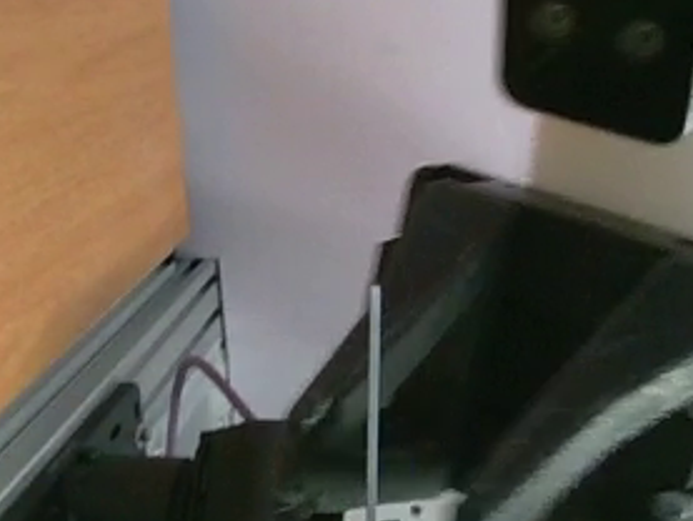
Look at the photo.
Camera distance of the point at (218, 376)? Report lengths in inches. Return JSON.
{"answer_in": 30.4}
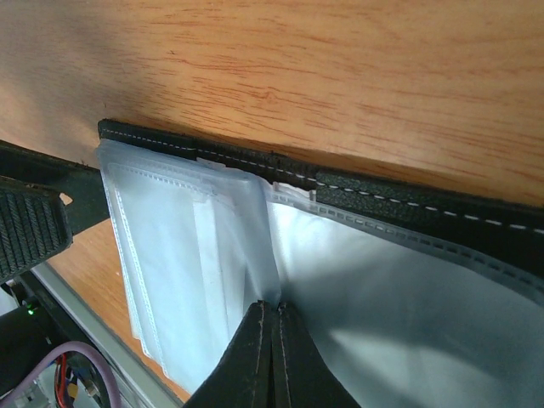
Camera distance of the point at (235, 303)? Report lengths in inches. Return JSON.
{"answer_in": 3.7}
